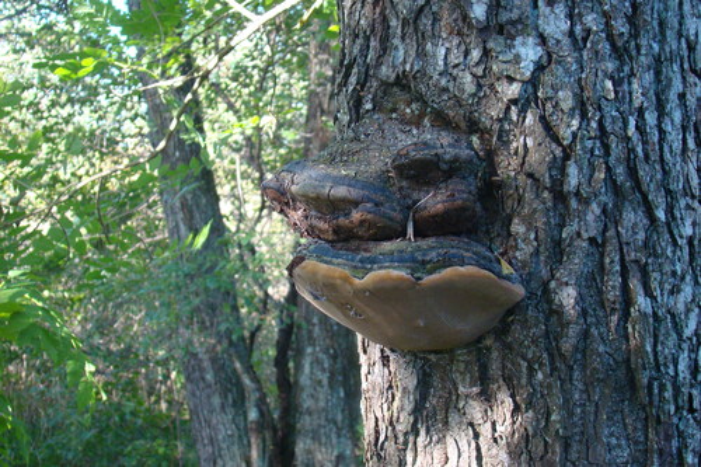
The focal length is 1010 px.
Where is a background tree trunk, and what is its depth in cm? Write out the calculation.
Position in the image: (209, 316)
Edges: (153, 89), (240, 464)
Apparent size = √((240 − 153)² + (464 − 89)²) = 385 px
Actual size ≈ 160.0 cm
Distance = focal length × actual size ÷ apparent size = 1010 × 160.0 ÷ 385 = 419.7 cm
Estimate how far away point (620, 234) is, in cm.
171.5
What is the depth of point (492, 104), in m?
1.752
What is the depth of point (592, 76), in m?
1.725
